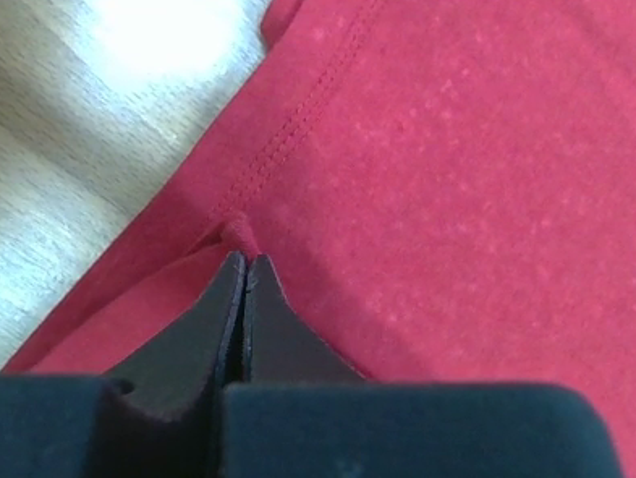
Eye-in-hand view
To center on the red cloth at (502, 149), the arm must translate right.
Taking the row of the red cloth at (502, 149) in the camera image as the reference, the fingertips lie below it.
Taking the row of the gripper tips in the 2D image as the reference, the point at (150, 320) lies below it.
